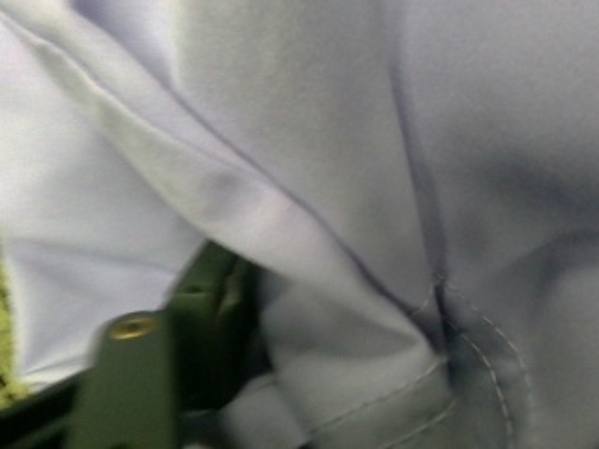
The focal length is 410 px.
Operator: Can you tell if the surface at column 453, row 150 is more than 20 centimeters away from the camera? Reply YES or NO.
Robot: NO
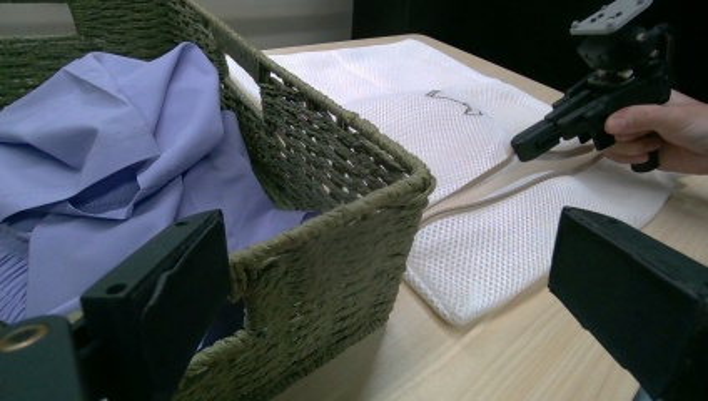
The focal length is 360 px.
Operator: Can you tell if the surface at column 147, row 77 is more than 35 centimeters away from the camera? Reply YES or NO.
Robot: NO
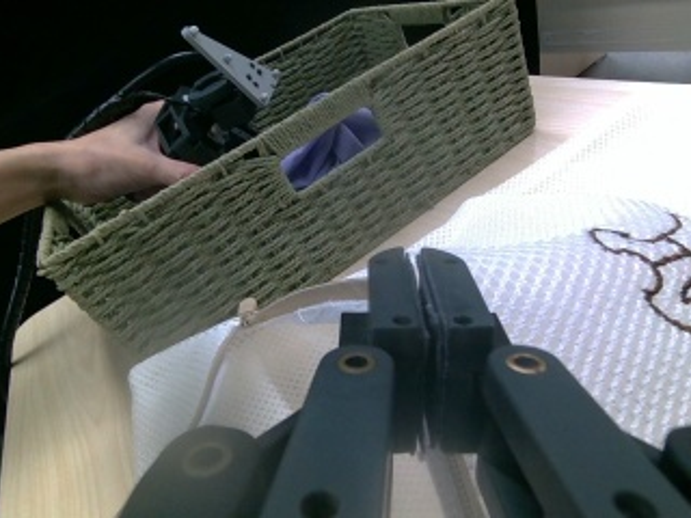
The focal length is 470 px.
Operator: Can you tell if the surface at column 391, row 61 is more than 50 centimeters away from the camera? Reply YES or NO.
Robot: NO
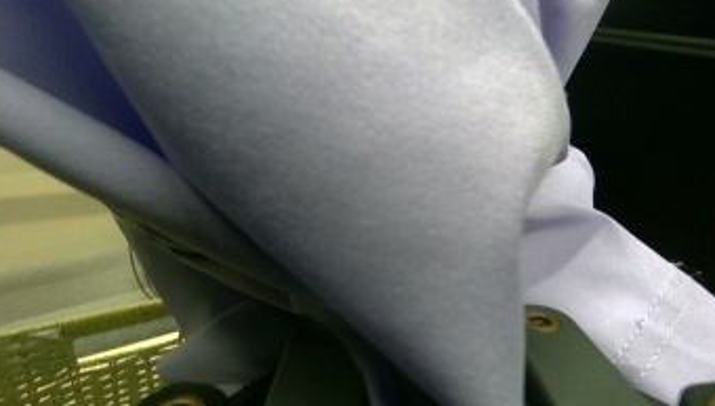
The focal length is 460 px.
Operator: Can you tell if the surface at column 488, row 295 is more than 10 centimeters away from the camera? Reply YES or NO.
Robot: NO
